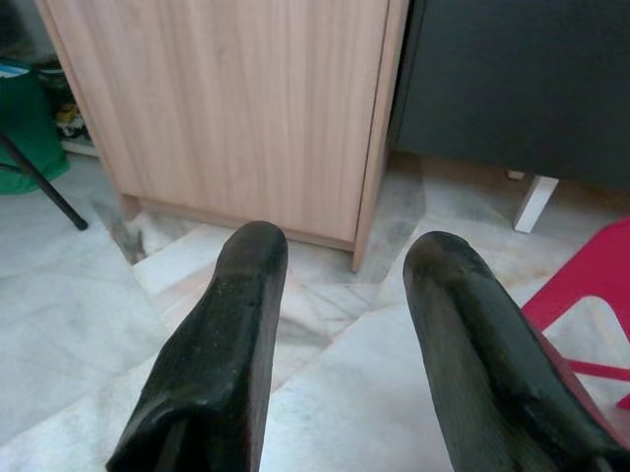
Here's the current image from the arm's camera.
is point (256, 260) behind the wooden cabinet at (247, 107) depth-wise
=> Nope.
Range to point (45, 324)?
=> Its depth is about 74.8 cm.
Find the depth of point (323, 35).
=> About 55.3 cm from the camera.
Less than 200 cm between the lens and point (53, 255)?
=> Yep.
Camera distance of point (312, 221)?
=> Maybe 80.2 cm.
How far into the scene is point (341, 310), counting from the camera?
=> I'd estimate 79.7 cm.
